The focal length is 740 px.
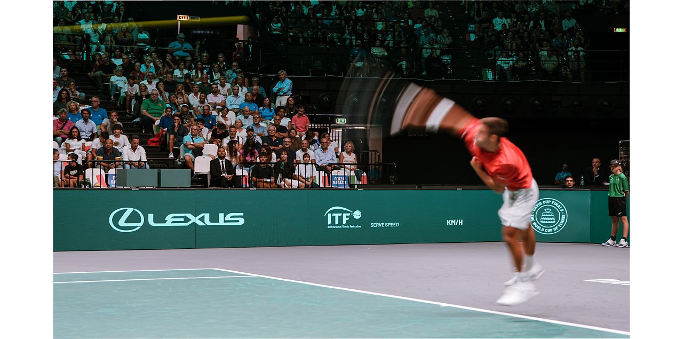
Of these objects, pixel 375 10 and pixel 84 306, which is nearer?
pixel 84 306

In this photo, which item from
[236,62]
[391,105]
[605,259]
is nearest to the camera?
[605,259]

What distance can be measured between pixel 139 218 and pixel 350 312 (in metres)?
8.05

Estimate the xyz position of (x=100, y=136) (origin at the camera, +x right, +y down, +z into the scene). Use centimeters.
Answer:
(-525, -71, 1614)

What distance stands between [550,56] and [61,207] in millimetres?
15667

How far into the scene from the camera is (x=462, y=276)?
11.5 m

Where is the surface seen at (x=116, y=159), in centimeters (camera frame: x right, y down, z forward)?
(-475, -21, 1562)

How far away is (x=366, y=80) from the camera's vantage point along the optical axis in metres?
21.9

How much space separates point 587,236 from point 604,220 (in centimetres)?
56

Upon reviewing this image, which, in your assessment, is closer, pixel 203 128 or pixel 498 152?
pixel 498 152

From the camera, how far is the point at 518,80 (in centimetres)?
2283

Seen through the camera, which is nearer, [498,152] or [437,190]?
[498,152]

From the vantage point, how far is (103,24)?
20891 mm

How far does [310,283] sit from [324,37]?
1317 cm

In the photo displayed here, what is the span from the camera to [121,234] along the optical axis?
1498 cm

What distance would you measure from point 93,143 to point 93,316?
28.8ft

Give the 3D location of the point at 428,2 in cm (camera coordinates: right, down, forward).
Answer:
(289, -556, 2472)

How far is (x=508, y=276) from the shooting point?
454 inches

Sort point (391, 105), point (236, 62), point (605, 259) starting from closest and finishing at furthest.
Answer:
point (605, 259) < point (236, 62) < point (391, 105)

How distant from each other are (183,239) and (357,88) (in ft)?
27.7

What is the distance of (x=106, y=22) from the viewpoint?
21047mm

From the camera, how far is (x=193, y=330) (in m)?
7.22

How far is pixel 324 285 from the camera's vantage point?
34.0 feet
